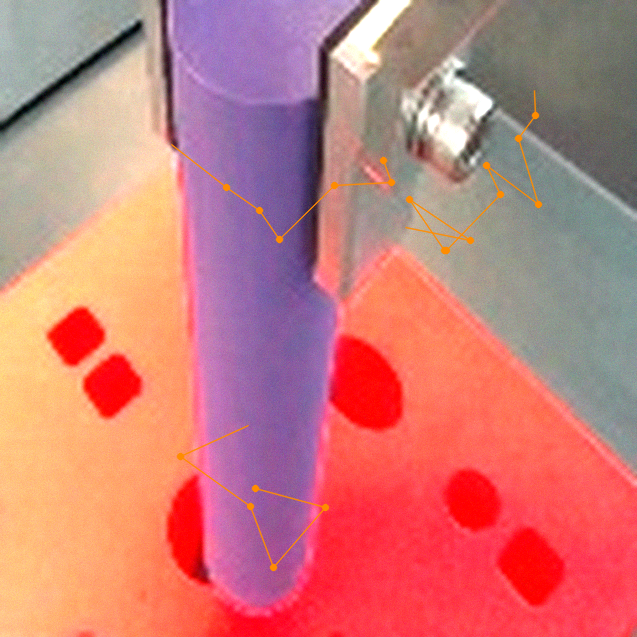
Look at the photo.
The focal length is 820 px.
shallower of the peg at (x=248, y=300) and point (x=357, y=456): the peg at (x=248, y=300)
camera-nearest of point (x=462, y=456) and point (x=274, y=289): point (x=274, y=289)
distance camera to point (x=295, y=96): 5 inches
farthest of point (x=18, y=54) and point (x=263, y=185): point (x=18, y=54)
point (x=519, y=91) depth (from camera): 18 inches
